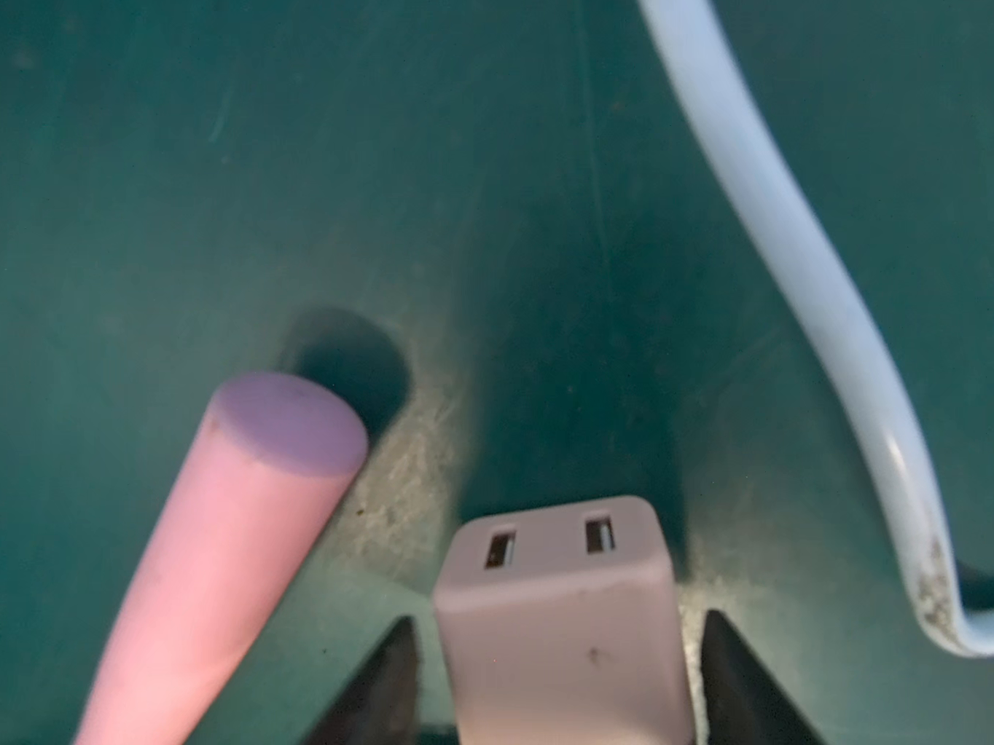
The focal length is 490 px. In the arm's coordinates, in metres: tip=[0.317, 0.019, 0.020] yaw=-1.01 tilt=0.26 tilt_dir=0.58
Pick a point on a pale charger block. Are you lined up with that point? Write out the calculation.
Pale charger block: pixel (560, 635)
Where the gripper would land: (558, 624)
Error right in the image ≈ 0.001 m
Error up in the image ≈ 0.010 m (measured parallel to the ground, though from here the point appears below the landing spot)
Image right, in the arm's axes = (cos(yaw), sin(yaw)) = (cos(-1.01), sin(-1.01)) = (0.532, -0.847)
Image up, in the arm's axes = (-sin(yaw), cos(yaw)) = (0.847, 0.532)
Move = error right * image right + error up * image up = 0.001 * (0.532, -0.847) + 0.010 * (0.847, 0.532) = (0.009, 0.004) m
New position = tip + move = (0.317, 0.019) + (0.009, 0.004) = (0.326, 0.023) m
Length of the move = sqrt(0.009^2 + 0.004^2) = 0.010 m
Lined up (within 0.02 m)? 0.010 < 0.02, so yes
